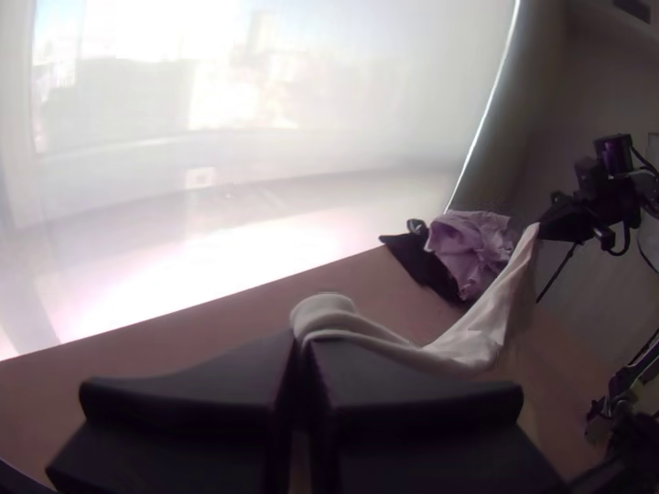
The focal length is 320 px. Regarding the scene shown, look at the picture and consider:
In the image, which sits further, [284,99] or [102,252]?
[284,99]

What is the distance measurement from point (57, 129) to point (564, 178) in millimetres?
1491

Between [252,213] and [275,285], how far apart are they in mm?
158

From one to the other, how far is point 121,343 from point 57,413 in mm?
144

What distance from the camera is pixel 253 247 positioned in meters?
0.65

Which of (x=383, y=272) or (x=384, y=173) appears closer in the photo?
(x=383, y=272)

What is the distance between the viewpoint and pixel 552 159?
1.00m

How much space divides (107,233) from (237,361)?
1.599 feet

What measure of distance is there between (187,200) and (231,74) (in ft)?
0.73

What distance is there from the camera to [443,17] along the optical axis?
608 mm

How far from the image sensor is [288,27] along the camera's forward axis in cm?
42.1

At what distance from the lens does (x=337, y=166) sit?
686mm

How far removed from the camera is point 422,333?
1.762ft

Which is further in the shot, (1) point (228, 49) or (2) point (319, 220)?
(2) point (319, 220)

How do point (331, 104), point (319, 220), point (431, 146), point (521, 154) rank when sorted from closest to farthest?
point (331, 104)
point (319, 220)
point (431, 146)
point (521, 154)

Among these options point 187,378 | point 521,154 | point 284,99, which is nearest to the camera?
point 187,378

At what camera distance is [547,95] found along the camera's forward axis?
897 mm

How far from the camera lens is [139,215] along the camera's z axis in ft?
1.45

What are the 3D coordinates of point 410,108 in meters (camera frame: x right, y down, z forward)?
(0.211, -0.350, 0.731)

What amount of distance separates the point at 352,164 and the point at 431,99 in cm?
31.6

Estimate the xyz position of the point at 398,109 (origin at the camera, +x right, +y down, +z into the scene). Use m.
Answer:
(0.173, -0.333, 0.705)

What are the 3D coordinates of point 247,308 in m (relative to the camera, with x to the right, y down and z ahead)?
(-0.128, 0.097, 0.478)

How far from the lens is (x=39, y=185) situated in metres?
0.30
